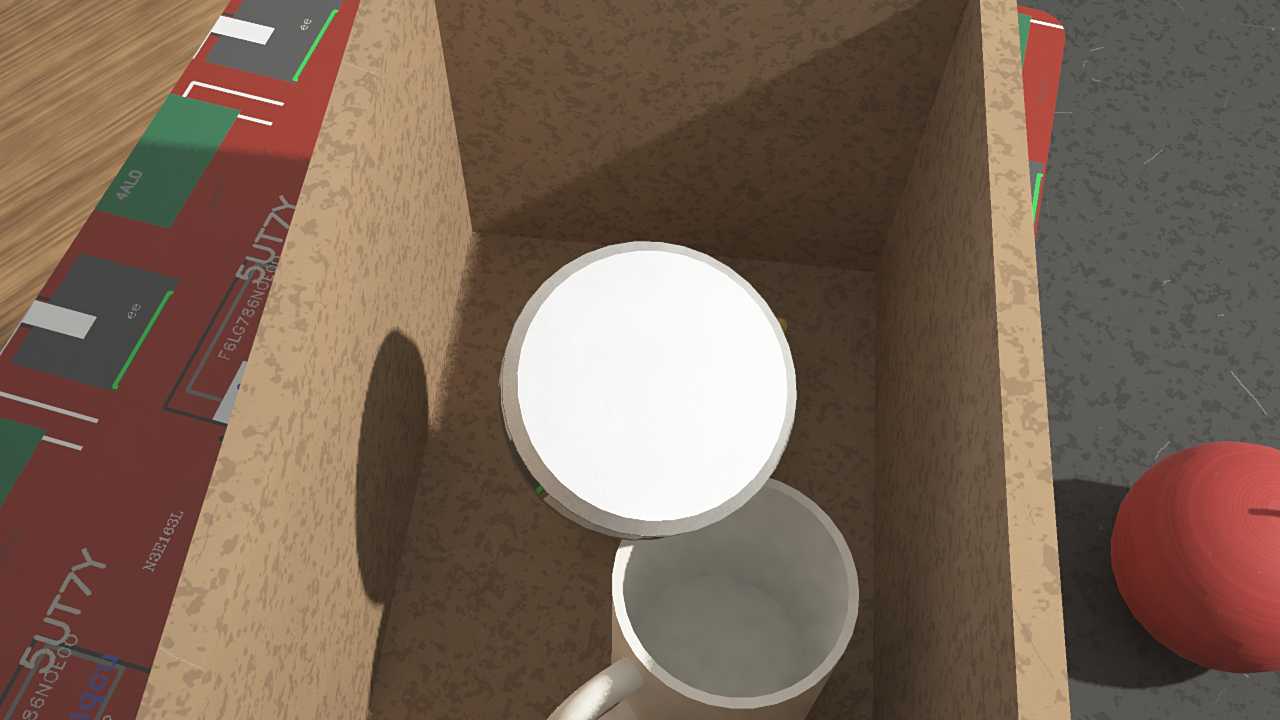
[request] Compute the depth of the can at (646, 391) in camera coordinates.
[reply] 0.335m.
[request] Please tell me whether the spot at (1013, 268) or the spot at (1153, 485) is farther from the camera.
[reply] The spot at (1153, 485).
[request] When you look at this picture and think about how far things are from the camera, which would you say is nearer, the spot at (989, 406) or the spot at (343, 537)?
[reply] The spot at (989, 406).
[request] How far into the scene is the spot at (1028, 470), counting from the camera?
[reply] 0.290m.
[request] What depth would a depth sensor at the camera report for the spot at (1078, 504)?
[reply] 0.472m.
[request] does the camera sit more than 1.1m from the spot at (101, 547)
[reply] No.
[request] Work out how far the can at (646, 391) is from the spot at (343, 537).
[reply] 0.107m.
